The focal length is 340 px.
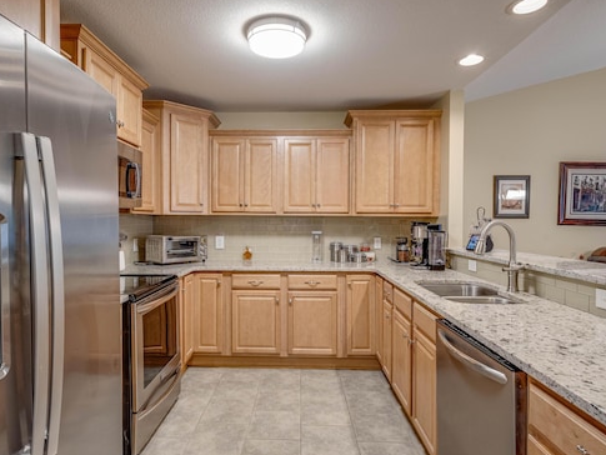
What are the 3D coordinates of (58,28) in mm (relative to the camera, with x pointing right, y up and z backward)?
(-961, 780, -1308)

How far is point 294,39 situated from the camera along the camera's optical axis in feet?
6.53

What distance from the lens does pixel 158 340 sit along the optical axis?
6.92 feet

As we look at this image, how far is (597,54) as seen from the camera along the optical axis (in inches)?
149

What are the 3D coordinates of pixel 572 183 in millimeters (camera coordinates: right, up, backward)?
(3395, 557, -4488)

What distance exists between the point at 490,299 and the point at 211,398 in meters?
2.05

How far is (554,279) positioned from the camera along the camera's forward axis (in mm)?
1836

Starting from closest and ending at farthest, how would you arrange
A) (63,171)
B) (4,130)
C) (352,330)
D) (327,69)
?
1. (4,130)
2. (63,171)
3. (327,69)
4. (352,330)

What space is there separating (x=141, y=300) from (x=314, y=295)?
1595 mm

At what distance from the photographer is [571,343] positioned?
1217 mm

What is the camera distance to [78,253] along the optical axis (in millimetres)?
983

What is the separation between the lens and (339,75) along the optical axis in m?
2.74

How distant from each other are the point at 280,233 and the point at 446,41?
224cm

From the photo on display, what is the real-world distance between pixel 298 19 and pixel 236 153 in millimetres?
1616

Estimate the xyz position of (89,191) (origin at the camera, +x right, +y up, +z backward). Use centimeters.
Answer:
(-67, 11, -105)

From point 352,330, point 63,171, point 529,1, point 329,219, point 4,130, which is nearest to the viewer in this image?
point 4,130

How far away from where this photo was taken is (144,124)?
2.90 metres

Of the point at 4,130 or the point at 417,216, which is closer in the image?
the point at 4,130

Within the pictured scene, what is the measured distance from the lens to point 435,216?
3.37m

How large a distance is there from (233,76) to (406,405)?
2712 mm

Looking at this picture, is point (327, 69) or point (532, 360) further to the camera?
point (327, 69)

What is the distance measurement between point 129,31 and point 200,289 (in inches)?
79.7
